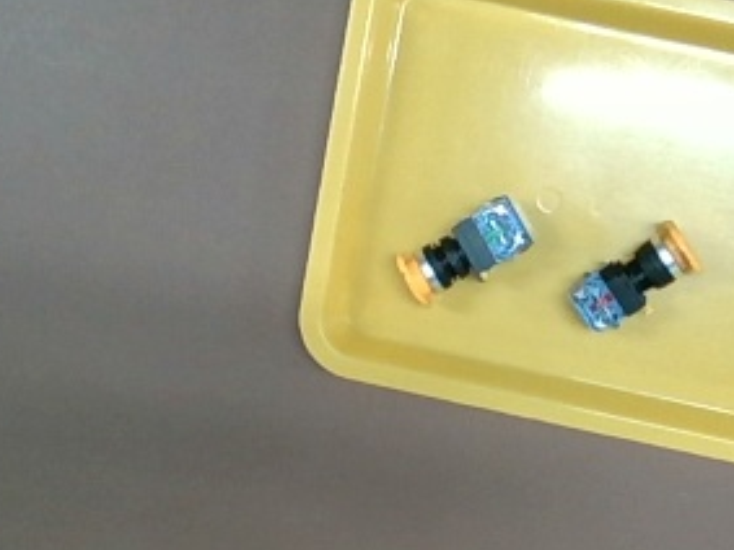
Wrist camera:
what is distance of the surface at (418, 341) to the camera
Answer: It's about 64.8 centimeters away.
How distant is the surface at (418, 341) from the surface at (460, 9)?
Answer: It comes to 20.5 centimeters.
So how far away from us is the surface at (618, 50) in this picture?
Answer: Depth: 60.7 centimeters.
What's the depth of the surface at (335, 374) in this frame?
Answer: Looks like 66.1 centimeters.
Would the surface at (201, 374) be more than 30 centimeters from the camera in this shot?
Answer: Yes
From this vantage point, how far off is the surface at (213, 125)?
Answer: Roughly 66.6 centimeters.
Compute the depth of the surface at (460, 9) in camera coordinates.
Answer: I'd say 62.6 centimeters.
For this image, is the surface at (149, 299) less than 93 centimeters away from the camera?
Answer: Yes
